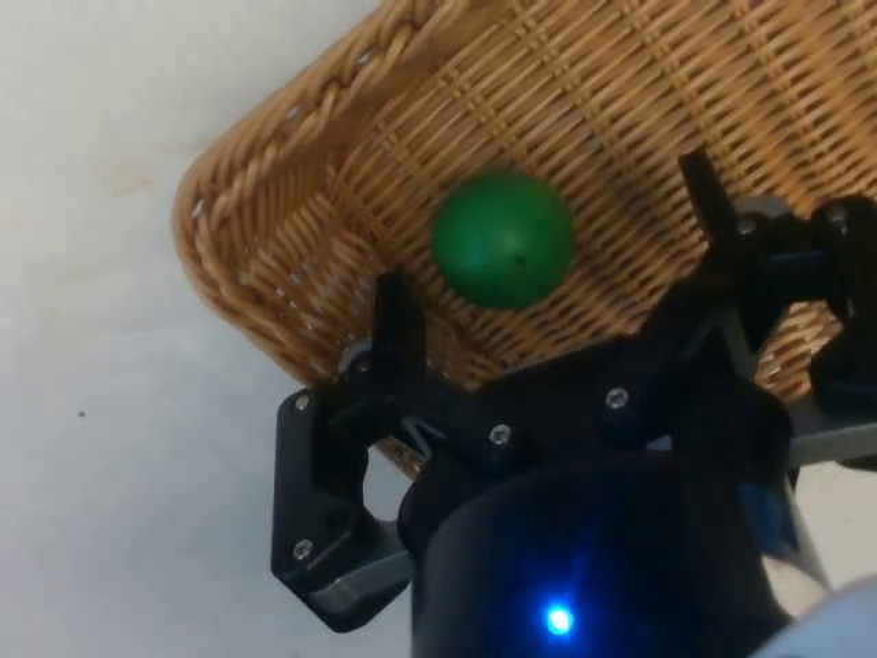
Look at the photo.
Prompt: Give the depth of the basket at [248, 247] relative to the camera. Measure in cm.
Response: approx. 25.0 centimeters

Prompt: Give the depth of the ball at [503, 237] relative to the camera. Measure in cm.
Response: approx. 24.6 centimeters

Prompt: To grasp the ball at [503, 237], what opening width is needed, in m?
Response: approx. 0.045 meters

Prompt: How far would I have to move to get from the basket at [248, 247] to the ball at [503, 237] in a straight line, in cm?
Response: approx. 7.6 centimeters

